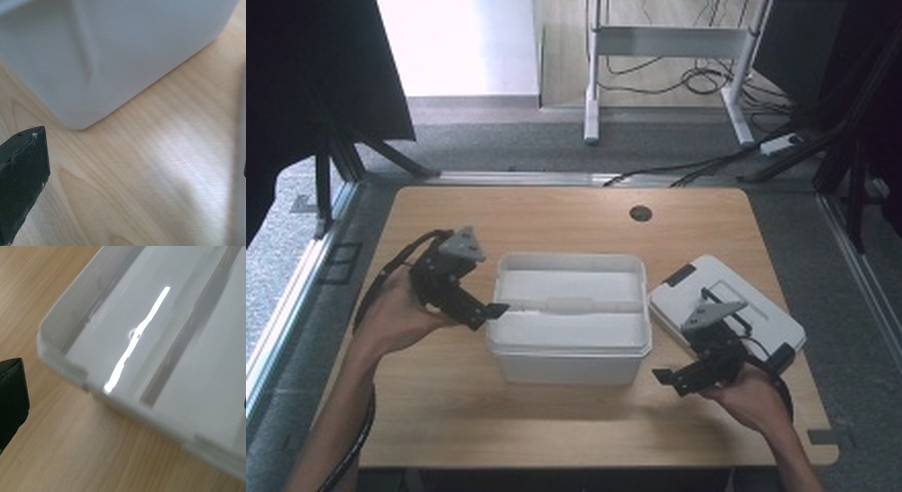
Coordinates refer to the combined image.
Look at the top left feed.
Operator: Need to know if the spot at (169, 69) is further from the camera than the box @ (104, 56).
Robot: Yes.
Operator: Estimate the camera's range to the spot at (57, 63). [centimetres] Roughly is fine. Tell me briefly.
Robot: Looking through the camera, the spot at (57, 63) is about 10 cm away.
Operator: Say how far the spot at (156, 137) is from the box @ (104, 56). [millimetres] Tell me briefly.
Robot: Going straight from the spot at (156, 137) to the box @ (104, 56) covers 77 mm.
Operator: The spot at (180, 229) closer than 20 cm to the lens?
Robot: Yes.
